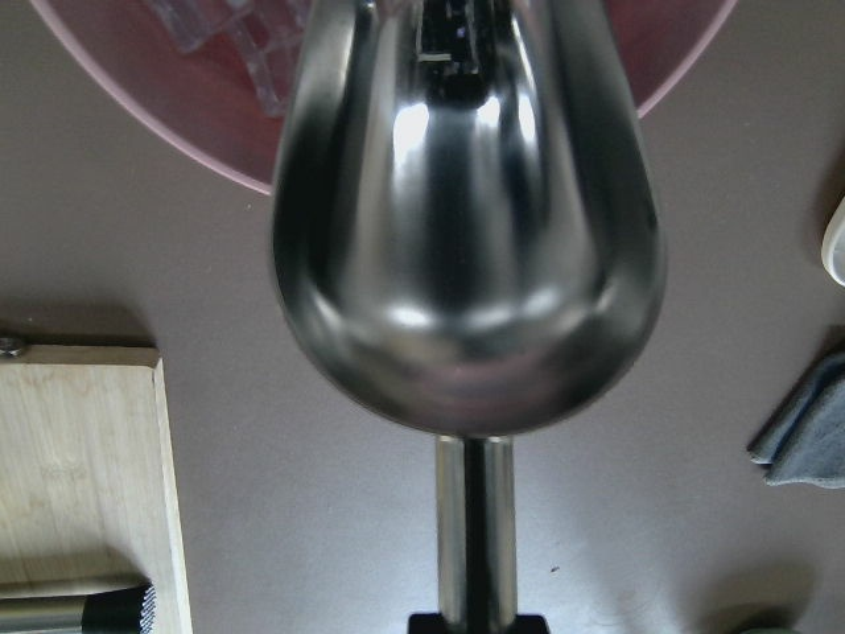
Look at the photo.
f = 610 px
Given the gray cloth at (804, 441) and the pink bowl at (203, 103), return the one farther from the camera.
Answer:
Of the gray cloth at (804, 441) and the pink bowl at (203, 103), the camera is farther from the gray cloth.
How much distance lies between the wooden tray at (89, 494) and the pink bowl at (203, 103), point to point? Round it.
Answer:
As the crow flies, the wooden tray at (89, 494) to the pink bowl at (203, 103) is 10 inches.
